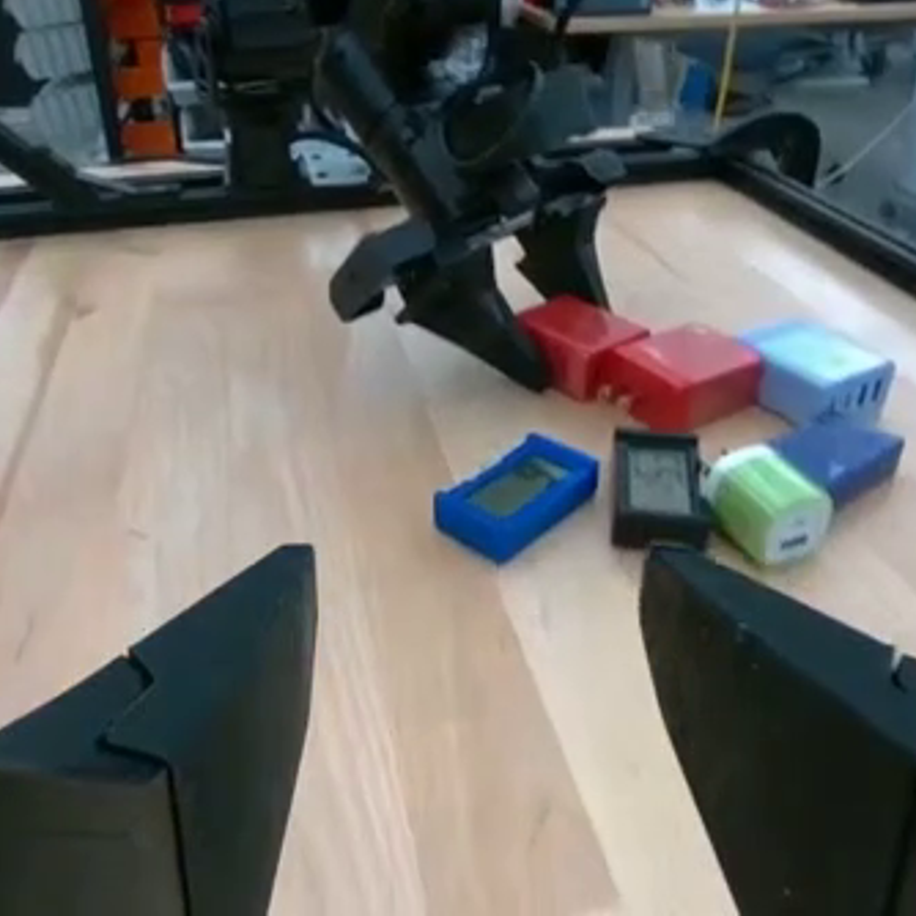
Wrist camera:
If the image were cropped to keep only x < width / 2, would the blue block at (829, 379) be cut out? yes
Would an arrow drawn from the gripper pointing away from the red block at (681, 371) aim to the left or right? left
A robot computes the horizontal offset from the red block at (681, 371) to the blue block at (829, 379) in image pixels, with x increasing rightward. Is that offset positive or negative? positive
